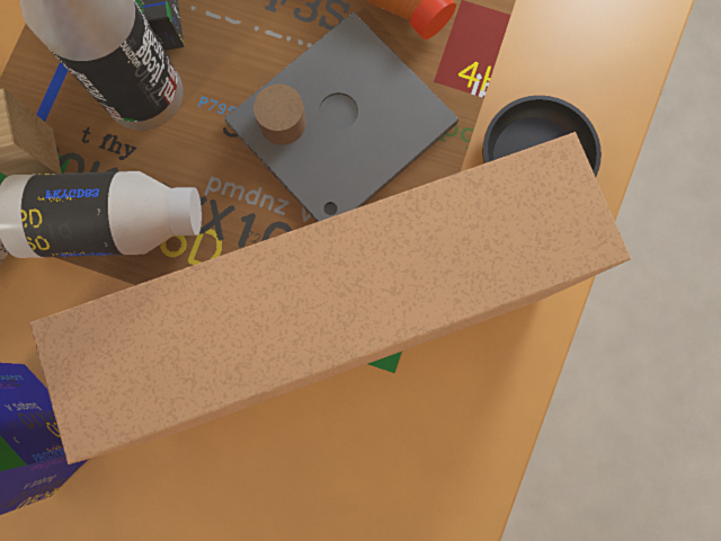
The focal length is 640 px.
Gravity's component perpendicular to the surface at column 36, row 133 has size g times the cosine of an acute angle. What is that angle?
90°.
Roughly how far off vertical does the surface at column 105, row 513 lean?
90°.
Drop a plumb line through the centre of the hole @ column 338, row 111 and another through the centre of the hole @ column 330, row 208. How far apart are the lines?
7 centimetres.
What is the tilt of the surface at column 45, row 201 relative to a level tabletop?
4°.
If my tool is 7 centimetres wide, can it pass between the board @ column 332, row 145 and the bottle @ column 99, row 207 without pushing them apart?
No.
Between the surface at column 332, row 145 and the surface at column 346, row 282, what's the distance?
18 centimetres.
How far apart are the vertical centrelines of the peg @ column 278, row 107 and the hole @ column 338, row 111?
4 centimetres.
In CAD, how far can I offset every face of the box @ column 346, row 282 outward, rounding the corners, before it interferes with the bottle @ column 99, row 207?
5 centimetres.
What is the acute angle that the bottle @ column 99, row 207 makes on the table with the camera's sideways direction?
2°.
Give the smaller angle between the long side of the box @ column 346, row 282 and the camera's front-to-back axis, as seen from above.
69°.
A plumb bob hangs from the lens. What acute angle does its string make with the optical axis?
10°.
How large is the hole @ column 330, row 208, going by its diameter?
1 centimetre.
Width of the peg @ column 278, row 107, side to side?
3 centimetres.
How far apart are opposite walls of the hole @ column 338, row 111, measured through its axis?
3 centimetres.
